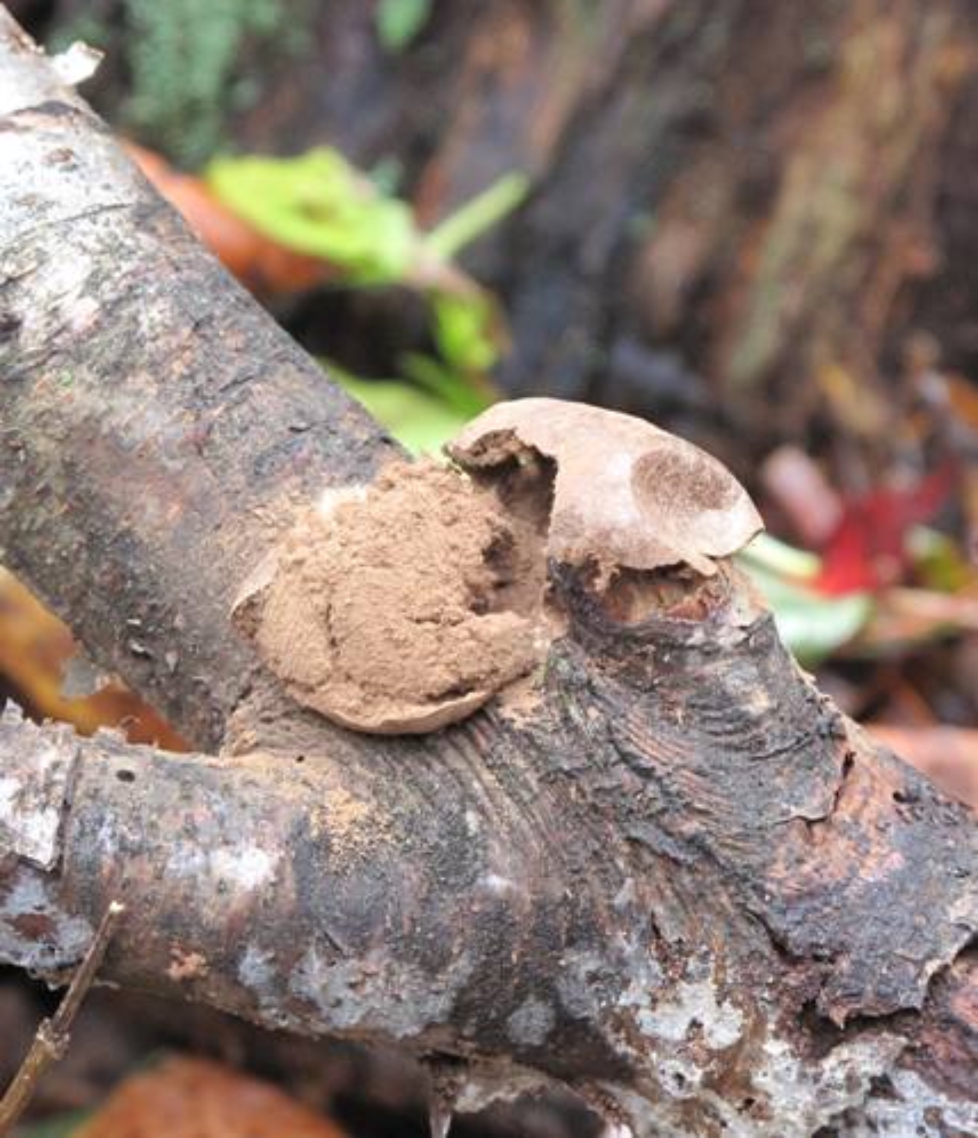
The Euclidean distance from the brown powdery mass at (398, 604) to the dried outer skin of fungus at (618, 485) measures three centimetres.
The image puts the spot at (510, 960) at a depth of thirty-one centimetres.
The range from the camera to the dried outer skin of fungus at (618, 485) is thirty centimetres.
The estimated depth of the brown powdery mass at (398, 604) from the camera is thirty-one centimetres.
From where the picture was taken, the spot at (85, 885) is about twenty-nine centimetres away.
